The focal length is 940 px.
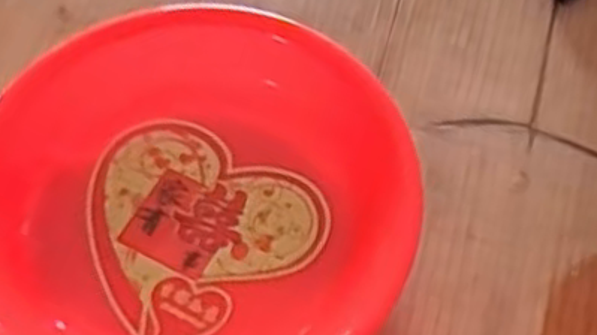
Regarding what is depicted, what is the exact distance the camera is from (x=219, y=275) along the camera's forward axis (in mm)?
415

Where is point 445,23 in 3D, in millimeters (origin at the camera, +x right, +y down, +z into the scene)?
(76, -75, 479)

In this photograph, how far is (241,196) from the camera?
432 millimetres

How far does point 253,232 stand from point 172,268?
39 millimetres

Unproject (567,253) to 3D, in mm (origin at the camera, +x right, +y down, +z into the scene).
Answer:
(121, 39, 413)

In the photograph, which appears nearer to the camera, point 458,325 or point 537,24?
point 458,325

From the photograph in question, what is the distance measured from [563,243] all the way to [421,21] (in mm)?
140

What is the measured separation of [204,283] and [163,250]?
2.4 cm

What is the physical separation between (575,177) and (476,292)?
77mm

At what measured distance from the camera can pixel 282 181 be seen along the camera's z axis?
43.3 centimetres

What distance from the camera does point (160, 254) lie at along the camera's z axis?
0.419 m

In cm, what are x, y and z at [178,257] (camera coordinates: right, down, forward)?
(-5.2, 4.0, 41.9)

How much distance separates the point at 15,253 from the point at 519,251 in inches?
8.53

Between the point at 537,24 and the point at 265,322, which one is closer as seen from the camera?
the point at 265,322

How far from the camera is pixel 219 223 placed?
1.397 feet

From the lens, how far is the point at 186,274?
0.415 metres

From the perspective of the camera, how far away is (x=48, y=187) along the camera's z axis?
425 mm

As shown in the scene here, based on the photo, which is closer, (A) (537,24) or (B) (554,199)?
(B) (554,199)

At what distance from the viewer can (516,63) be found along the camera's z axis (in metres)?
0.463

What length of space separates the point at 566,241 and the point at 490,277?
0.040 metres

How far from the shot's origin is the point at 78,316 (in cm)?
39.6
